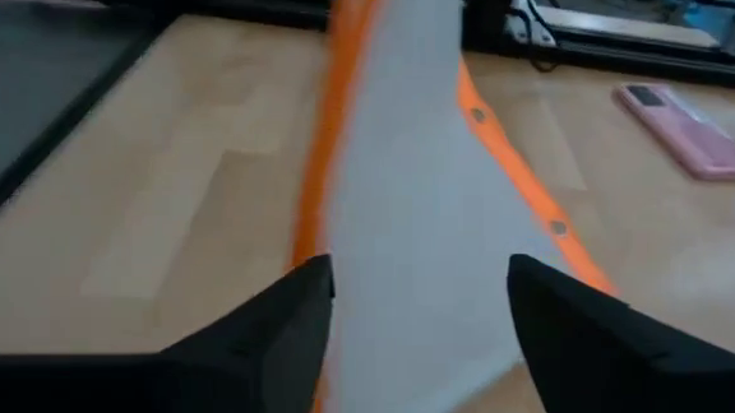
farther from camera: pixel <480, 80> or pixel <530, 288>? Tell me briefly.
Pixel <480, 80> is deeper.

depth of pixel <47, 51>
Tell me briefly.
That's 409mm.

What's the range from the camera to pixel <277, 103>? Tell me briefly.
Approximately 384mm.

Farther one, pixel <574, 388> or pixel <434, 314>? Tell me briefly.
Pixel <434, 314> is the farther one.

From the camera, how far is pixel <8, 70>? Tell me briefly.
The depth is 381mm.

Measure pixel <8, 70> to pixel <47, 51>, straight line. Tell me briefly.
They're about 42mm apart.

